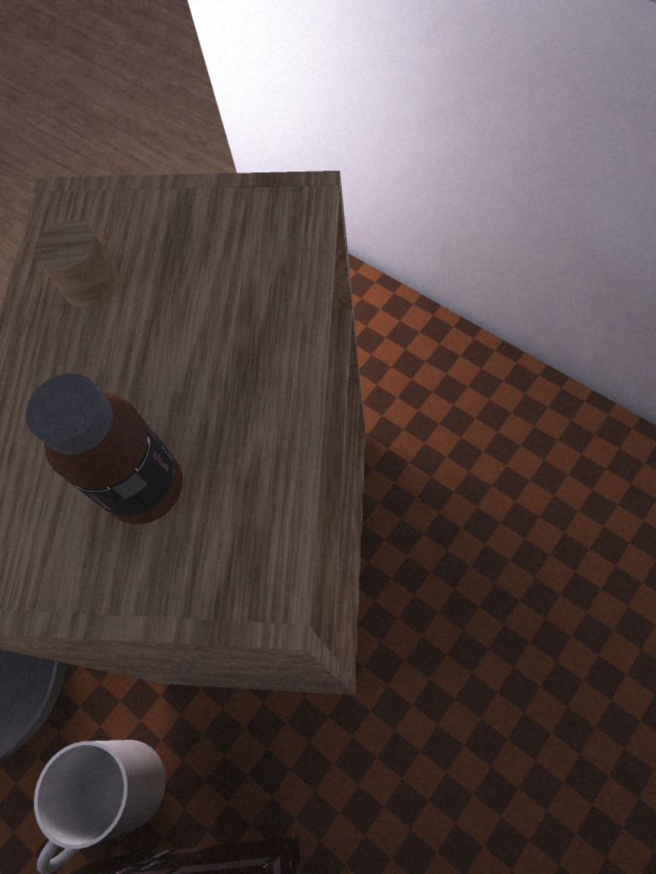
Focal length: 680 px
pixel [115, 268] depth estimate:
40.3 centimeters
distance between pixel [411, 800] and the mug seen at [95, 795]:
30.7 centimeters
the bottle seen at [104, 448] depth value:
27.6 centimeters
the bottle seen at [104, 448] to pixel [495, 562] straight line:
53.6 centimeters
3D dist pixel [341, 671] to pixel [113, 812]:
32.5 centimeters
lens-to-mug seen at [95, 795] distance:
66.2 centimeters
